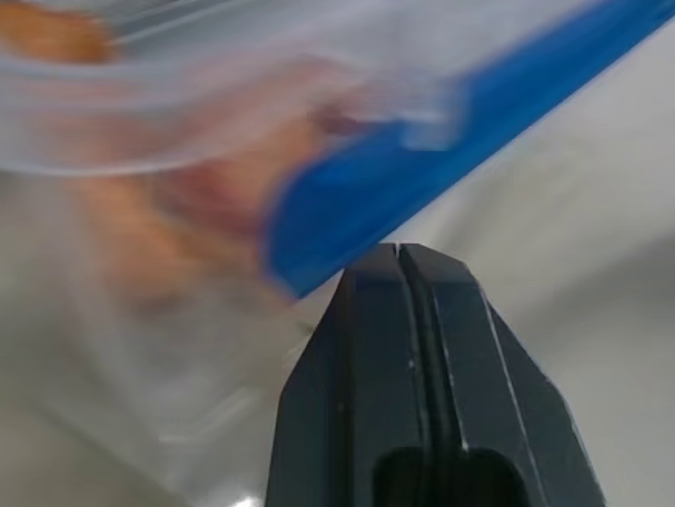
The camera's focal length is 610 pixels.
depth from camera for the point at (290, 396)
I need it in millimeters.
Along the camera's viewing axis, the point at (290, 396) is 65 mm out.
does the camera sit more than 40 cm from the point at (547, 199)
No.
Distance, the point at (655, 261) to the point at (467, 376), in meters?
The actual distance between the point at (655, 261) and the point at (467, 376) is close to 0.132 m.
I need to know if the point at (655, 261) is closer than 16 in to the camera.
Yes.
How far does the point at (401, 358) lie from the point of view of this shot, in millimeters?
The depth of the point at (401, 358) is 65 mm.
